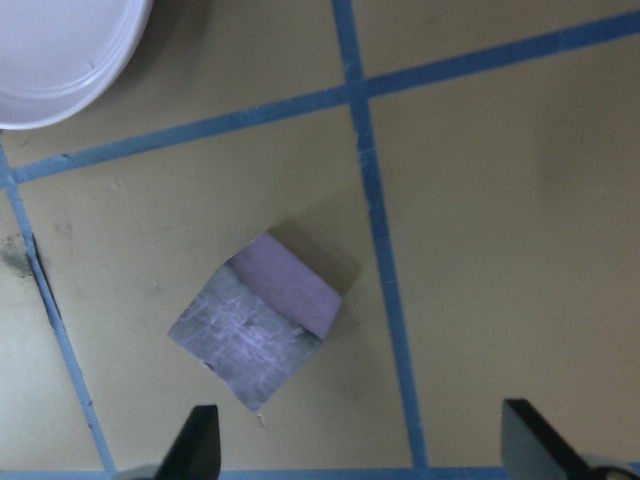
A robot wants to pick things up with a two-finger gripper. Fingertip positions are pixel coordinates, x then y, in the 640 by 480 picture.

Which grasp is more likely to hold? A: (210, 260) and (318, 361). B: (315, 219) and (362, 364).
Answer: A

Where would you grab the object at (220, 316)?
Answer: [[208, 259], [319, 363]]

